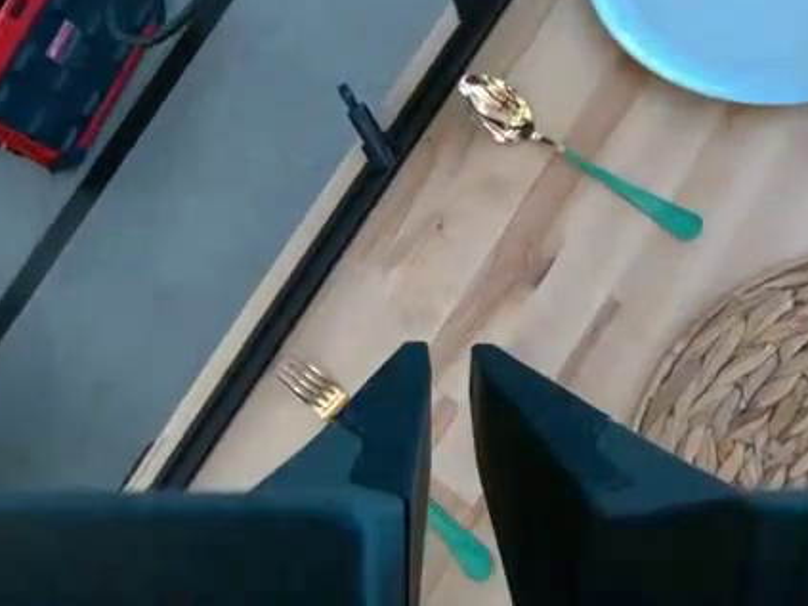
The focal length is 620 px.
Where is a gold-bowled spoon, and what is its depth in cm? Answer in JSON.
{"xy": [501, 109], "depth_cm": 48.0}
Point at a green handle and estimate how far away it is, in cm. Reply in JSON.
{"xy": [467, 547], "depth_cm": 42.1}
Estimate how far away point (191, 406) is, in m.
0.477
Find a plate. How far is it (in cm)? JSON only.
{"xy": [776, 12], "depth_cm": 45.0}
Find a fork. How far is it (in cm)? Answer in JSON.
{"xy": [302, 377], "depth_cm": 46.9}
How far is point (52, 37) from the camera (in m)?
1.369
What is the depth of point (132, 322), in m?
1.483
